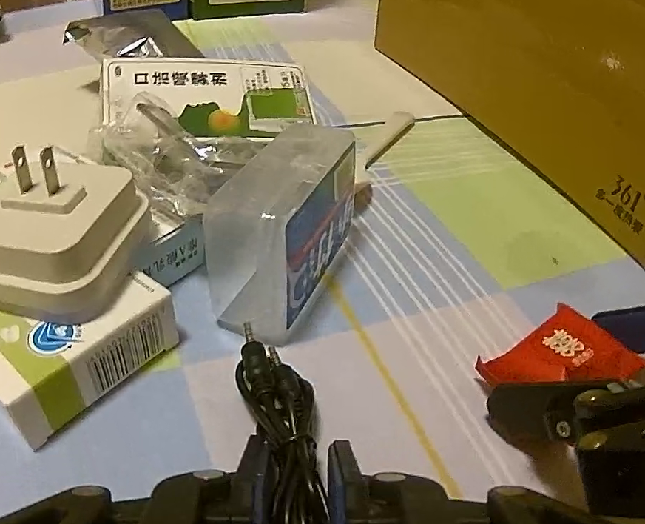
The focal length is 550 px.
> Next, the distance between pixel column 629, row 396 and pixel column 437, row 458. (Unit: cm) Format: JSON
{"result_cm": 7.0}
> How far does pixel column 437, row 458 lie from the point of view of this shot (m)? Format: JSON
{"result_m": 0.170}
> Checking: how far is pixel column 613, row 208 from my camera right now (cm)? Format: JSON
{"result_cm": 27.8}
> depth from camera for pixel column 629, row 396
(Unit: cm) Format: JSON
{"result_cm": 12.2}
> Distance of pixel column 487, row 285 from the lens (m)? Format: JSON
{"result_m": 0.243}
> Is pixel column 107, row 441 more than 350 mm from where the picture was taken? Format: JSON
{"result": false}
